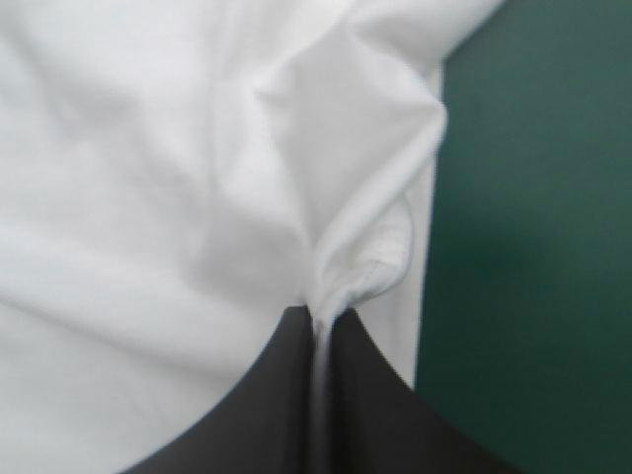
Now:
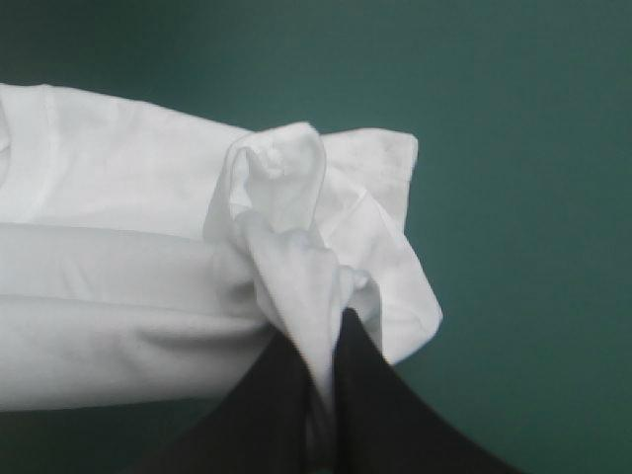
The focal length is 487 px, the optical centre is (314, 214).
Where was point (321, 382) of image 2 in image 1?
moved
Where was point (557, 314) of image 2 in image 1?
out of view
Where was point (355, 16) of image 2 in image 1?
out of view
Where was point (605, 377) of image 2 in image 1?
out of view
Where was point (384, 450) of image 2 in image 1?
on the gripper
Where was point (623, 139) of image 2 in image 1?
out of view
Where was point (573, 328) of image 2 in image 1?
out of view
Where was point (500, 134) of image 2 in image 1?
out of view
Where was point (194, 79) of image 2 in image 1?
out of view
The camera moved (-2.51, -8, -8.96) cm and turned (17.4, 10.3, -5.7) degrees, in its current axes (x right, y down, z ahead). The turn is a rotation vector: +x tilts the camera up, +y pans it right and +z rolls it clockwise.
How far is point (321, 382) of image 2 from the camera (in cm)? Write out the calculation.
In image 1: it moved, so can't triangulate
Depth ≈ 9.6 cm
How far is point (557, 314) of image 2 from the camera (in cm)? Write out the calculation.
In image 1: out of view, so can't triangulate
Depth ≈ 25.0 cm
